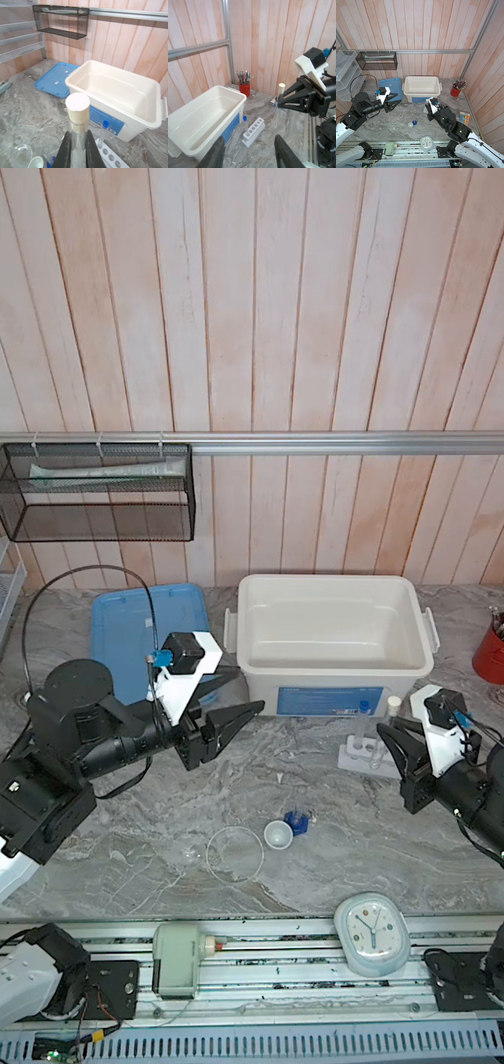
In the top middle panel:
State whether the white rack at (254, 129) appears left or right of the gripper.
right

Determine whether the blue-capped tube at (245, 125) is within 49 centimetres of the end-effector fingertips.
yes

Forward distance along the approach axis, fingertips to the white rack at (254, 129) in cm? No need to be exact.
about 28 centimetres

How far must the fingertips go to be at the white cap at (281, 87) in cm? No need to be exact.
about 17 centimetres

